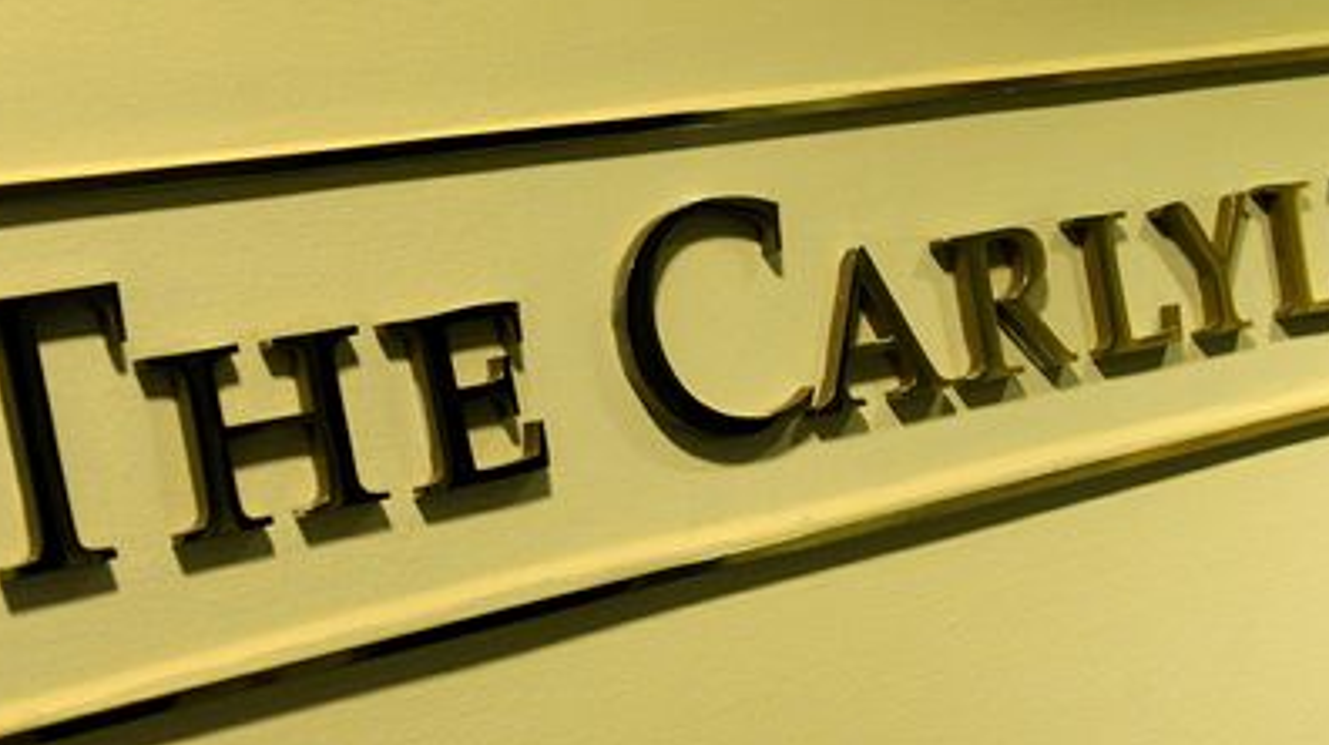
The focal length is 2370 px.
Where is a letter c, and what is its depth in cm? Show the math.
Position in the image: (652, 337)
Endpoints: (689, 431), (693, 203)
Span in pixels = √((693 - 689)² + (431 - 203)²) = 228 px
True span ≈ 11.7 cm
Depth = focal length · true span / span in pixels = 2370 · 11.7 / 228 = 121.6 cm
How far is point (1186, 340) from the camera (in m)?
1.388
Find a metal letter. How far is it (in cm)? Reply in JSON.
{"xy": [25, 401], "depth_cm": 107.4}
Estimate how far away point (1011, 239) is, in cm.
132.2
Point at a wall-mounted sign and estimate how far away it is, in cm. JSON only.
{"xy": [847, 333], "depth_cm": 126.7}
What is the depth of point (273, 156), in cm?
112.6
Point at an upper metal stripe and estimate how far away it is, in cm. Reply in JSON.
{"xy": [740, 129], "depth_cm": 125.2}
